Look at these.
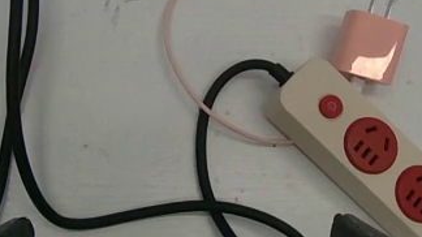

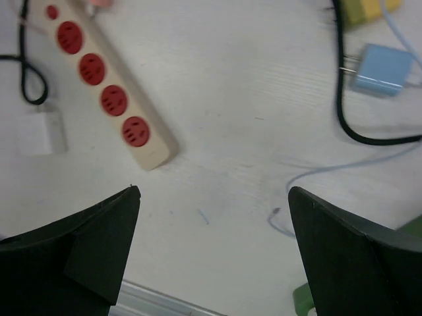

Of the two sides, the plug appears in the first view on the right.
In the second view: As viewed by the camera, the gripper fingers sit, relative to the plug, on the right.
